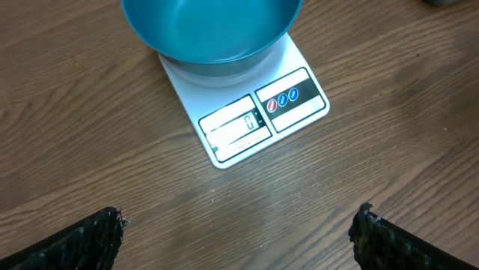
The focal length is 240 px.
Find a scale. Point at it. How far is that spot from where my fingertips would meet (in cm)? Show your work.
Where the fingertips would meet: pixel (237, 221), depth ≈ 9.5 cm
Scale: pixel (248, 107), depth ≈ 27.7 cm
Ahead = object depth − fingertip depth = 27.7 − 9.5 = 18.2 cm
Right of the fingertips ≈ 1.1 cm
Down from the fingertips ≈ -6.5 cm
Straight-line distance = √(ahead² + right² + down²) = √(18.2² + 1.1² + (-6.5)²) = 19.4 cm
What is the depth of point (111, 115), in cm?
29.8
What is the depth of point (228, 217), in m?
0.27
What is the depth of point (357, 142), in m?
0.29
